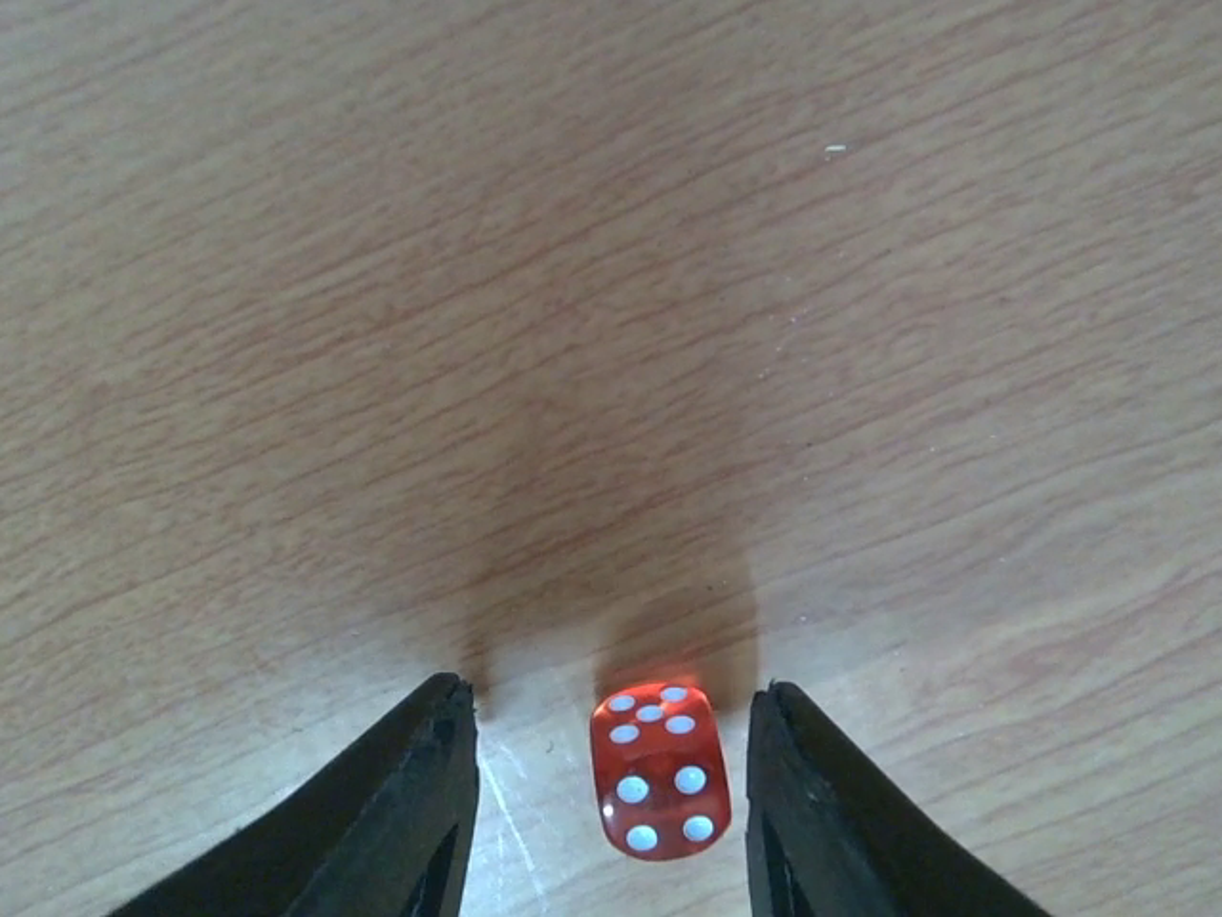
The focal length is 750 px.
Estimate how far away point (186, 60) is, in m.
0.084
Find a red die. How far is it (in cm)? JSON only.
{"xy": [657, 767], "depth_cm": 8.8}
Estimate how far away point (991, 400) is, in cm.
9.6
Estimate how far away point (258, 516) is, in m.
0.096
